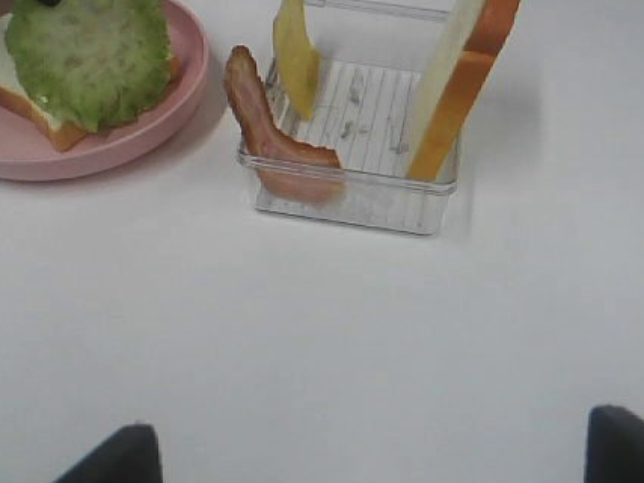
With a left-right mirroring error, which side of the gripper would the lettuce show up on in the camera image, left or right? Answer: Right
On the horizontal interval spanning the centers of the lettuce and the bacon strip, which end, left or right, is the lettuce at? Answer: Left
